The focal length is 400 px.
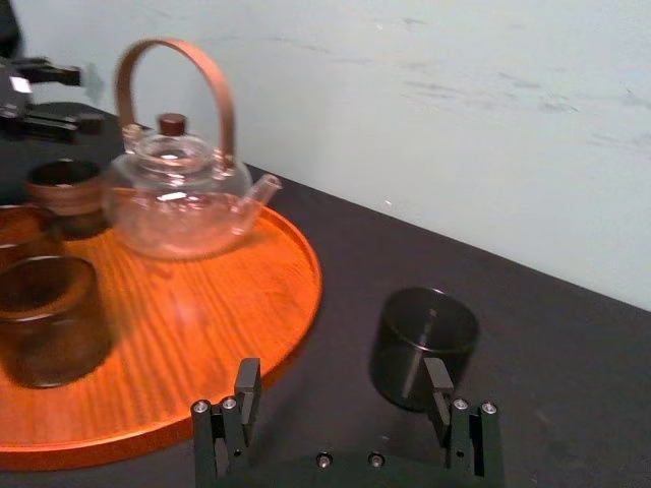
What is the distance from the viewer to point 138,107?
734mm

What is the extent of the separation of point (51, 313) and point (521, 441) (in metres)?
0.303

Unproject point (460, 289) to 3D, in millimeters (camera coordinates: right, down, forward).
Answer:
(133, 39, 402)

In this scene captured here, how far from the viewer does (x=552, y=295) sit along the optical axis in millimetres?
409

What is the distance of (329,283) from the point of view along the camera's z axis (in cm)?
38.8

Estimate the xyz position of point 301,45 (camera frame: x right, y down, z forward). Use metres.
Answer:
(-0.033, -0.259, 0.503)

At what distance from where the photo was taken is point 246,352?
299mm

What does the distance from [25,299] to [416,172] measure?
40.4cm

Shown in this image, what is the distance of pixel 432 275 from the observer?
419 mm

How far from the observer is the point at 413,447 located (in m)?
0.251

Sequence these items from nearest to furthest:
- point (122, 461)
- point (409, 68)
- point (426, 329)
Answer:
point (122, 461) → point (426, 329) → point (409, 68)

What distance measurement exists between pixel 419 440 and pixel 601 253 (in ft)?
0.994

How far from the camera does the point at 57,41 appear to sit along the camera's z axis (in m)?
0.791

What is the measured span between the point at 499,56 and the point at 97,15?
684mm

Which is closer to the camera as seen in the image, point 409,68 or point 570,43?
point 570,43

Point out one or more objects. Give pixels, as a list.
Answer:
- glass [423,345]

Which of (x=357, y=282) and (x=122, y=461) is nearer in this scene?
(x=122, y=461)

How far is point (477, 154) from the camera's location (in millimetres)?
442
